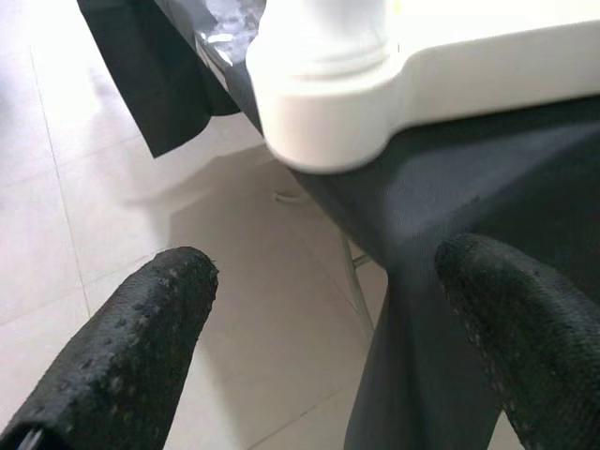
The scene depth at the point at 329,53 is 0.161m.
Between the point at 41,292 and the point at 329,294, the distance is 0.734m.
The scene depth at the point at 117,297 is 0.071m.
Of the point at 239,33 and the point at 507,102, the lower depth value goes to the point at 507,102.
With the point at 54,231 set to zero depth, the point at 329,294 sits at -0.173m.
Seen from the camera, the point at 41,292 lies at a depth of 0.968m.
